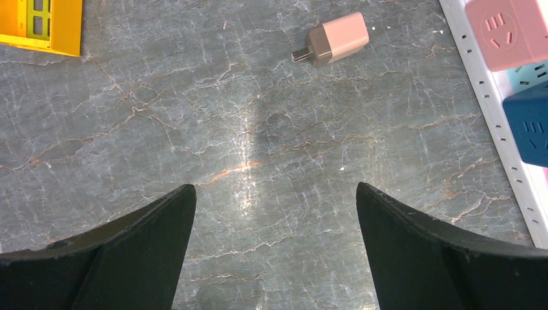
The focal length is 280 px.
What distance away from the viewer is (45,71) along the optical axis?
10.79 inches

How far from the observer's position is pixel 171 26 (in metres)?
0.261

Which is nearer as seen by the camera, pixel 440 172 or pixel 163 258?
pixel 163 258

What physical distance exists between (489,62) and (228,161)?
235 mm

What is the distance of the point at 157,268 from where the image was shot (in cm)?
10.2

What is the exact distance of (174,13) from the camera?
25.9 cm

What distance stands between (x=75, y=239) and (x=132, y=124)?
222 mm

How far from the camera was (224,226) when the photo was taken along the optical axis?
28.9 cm

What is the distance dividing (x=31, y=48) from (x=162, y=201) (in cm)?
25.7

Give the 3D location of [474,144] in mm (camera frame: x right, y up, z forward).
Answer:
(186, 10, 263)

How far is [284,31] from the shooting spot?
25.7 cm

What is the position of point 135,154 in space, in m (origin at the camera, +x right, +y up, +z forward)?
(-0.145, 0.002, 0.282)

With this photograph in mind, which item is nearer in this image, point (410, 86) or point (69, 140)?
point (410, 86)

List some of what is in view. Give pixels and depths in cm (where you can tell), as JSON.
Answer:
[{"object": "small pink charger", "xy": [332, 46], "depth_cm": 21.7}, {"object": "yellow block", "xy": [45, 26]}]

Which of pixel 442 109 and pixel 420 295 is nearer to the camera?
pixel 420 295

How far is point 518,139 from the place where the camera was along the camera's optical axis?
226 mm

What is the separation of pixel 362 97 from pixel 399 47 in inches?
2.17

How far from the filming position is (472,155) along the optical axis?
26.4cm
